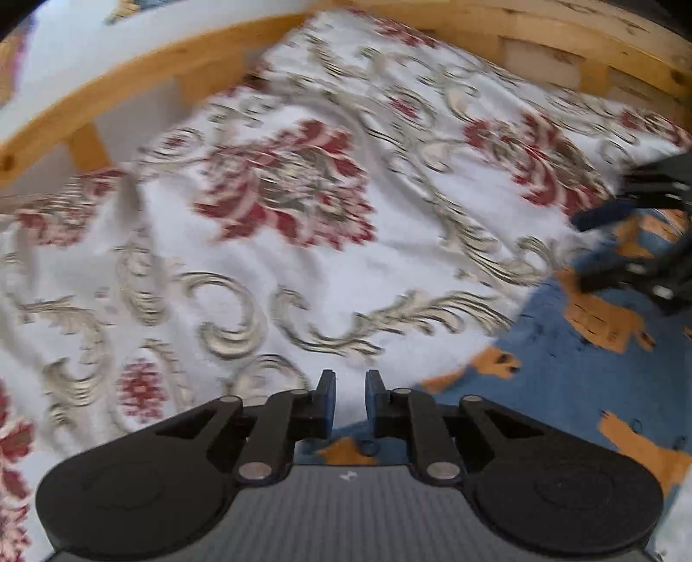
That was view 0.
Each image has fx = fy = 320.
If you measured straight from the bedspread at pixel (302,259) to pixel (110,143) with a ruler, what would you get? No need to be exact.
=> About 14 in apart.
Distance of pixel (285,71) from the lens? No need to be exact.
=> 14 in.
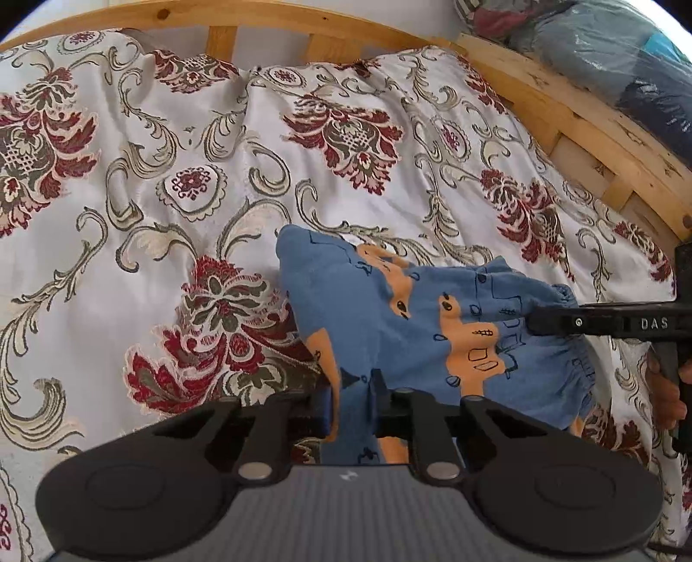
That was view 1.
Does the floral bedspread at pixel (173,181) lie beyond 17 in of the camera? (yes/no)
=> No
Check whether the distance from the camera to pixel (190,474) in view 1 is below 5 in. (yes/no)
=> Yes
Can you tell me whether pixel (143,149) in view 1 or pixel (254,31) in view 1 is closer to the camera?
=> Pixel (143,149) in view 1.
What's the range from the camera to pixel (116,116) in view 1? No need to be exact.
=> Around 8 in.
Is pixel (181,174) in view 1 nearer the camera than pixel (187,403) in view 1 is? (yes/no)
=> No
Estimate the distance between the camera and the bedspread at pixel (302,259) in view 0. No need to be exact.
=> 9 in from the camera.
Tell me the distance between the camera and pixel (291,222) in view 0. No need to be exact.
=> 10 in or so.
